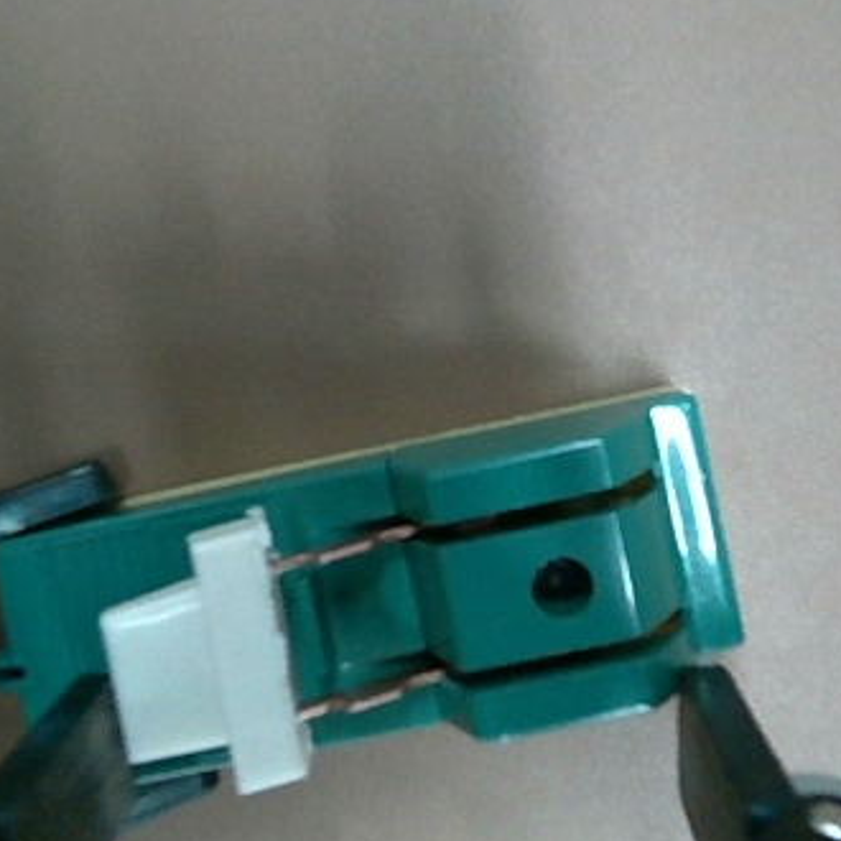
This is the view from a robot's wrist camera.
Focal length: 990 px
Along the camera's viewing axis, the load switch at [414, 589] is 154 mm out.
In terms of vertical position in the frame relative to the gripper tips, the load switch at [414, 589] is further up.
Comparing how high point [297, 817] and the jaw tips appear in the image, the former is lower.
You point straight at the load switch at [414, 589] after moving 2 mm right and 23 mm up.
